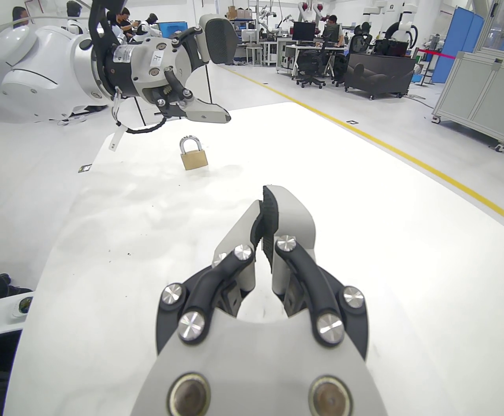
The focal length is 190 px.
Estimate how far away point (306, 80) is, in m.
4.143
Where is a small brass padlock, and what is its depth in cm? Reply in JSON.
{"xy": [193, 159], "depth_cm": 36.6}
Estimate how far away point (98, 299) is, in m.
0.191
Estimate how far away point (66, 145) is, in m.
2.194
